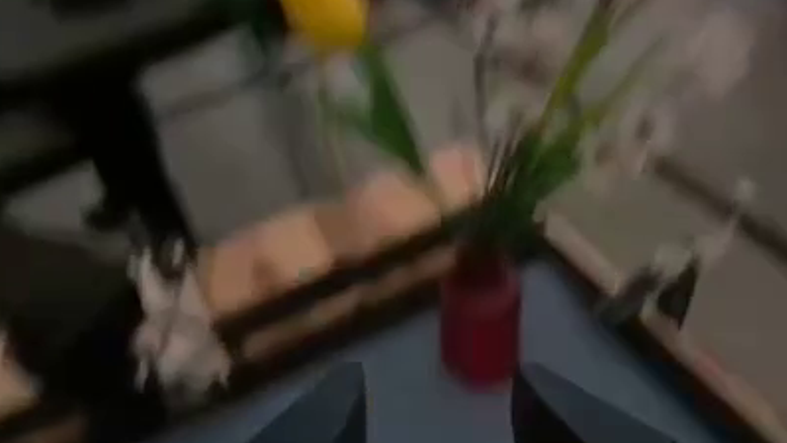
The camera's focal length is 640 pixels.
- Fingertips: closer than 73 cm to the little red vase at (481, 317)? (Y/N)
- Y
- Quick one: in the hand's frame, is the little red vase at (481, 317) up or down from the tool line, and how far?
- 11.9 cm down
